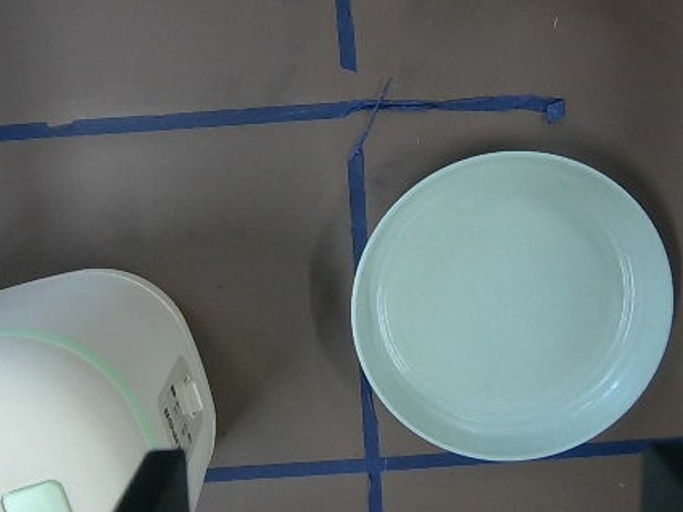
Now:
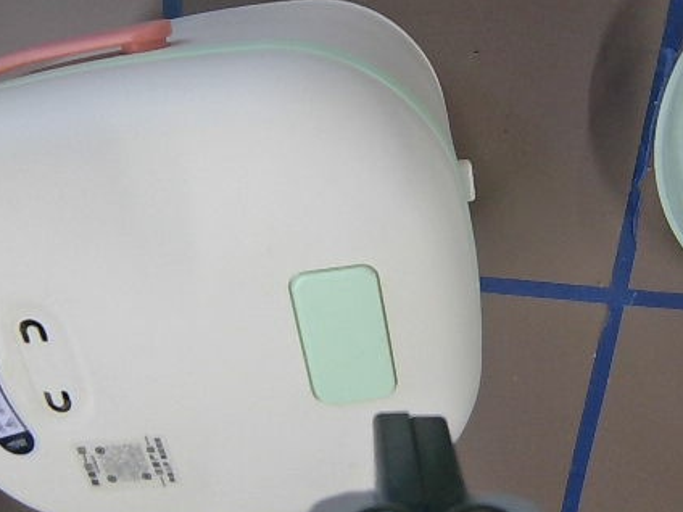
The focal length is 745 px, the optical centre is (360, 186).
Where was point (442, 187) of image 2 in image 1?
[108, 415]
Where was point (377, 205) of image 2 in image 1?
[55, 436]
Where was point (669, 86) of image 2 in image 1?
[354, 297]
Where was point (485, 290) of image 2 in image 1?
[267, 476]
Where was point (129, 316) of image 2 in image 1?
out of view
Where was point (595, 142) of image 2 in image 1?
[324, 343]
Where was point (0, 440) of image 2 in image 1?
out of view
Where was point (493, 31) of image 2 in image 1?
[229, 271]
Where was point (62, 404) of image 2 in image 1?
out of view
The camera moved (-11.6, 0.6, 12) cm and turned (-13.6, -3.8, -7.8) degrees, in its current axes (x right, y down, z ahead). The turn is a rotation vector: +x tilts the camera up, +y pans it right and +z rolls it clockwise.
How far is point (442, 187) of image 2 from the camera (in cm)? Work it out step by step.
In image 1: (108, 415)
Lens distortion: small
Corrected for the turn = (108, 415) rotated by (13.6, 3.8, 7.8) degrees = (155, 199)
Shift in x = 155 − 442 = -287 px
Pixels from centre = 155 − 360 = -205 px
Depth = (focal length × move right − pixels from centre × move ahead) ÷ shift = (745 × (-11.6) − (-205) × 12) ÷ (-287) = (-8642 − (-2460)) ÷ (-287) = -6182 ÷ (-287) = 21.5 cm
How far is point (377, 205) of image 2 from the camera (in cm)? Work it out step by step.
In image 1: (55, 436)
Lens distortion: small
Corrected for the turn = (55, 436) rotated by (13.6, 3.8, 7.8) degrees = (105, 210)
Shift in x = 105 − 377 = -272 px
Pixels from centre = 105 − 360 = -255 px
Depth = (focal length × move right − pixels from centre × move ahead) ÷ shift = (745 × (-11.6) − (-255) × 12) ÷ (-272) = (-8642 − (-3060)) ÷ (-272) = -5582 ÷ (-272) = 20.5 cm
